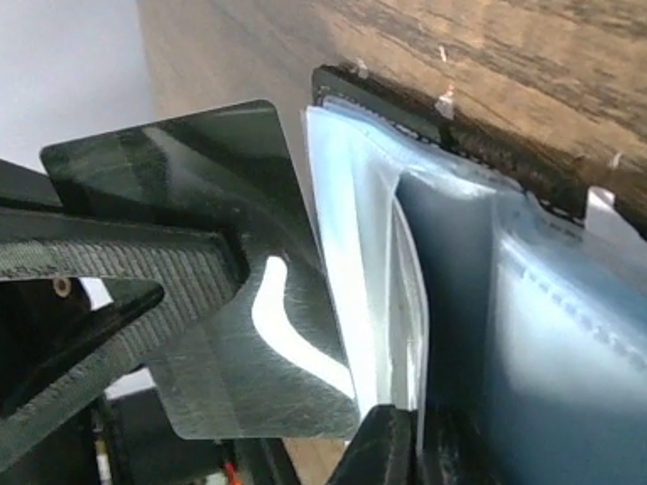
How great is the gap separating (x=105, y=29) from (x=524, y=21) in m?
0.576

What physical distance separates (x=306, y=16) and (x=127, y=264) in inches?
2.70

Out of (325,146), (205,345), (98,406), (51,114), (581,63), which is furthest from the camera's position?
(51,114)

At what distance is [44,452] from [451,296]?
0.331 m

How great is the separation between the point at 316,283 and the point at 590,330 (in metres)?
0.095

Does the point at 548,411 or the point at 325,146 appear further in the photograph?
the point at 325,146

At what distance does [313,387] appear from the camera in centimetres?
17.0

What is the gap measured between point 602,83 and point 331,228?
80 millimetres

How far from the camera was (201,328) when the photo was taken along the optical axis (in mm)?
165

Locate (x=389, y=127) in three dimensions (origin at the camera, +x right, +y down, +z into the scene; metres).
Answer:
(0.012, -0.020, 0.113)

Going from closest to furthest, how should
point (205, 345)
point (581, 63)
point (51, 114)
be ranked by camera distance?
1. point (581, 63)
2. point (205, 345)
3. point (51, 114)

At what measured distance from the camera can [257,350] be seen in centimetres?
16.7

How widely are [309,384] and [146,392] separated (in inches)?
10.79

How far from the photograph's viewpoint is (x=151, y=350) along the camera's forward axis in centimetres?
16.0

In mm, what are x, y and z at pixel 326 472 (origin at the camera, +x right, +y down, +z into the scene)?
(2, 83, 245)

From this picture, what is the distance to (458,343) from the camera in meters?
0.099

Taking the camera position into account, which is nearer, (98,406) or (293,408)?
(293,408)

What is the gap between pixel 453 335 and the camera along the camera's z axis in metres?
0.100

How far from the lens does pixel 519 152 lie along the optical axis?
0.083 metres

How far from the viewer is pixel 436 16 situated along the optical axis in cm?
9.6

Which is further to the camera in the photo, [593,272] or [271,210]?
[271,210]

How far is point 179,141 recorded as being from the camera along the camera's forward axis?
0.487 ft

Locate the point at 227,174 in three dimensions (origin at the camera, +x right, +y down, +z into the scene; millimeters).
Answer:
(-21, -15, 151)
